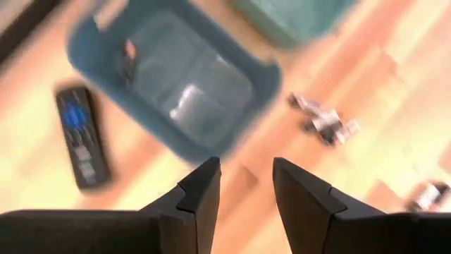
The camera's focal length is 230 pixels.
How far is the black remote from the fingertips along the camera's axes (x forward, y right, z down)? Express x, y, z in centimeters as the signed offset from the fingertips to it. [17.3, -17.9, 3.1]
